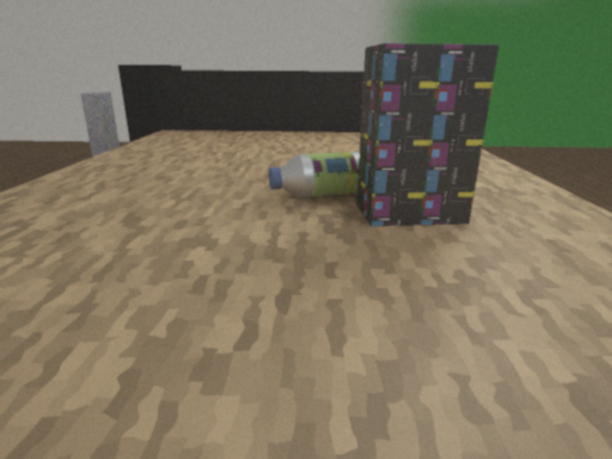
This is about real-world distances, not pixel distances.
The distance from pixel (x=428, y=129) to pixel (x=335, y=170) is 5.7 in.
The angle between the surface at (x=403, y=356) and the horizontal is 0°.
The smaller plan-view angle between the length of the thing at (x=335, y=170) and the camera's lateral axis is 16°.
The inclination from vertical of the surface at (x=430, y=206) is 0°.
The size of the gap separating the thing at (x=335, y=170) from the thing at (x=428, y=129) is 0.8 in.
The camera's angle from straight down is 68°.
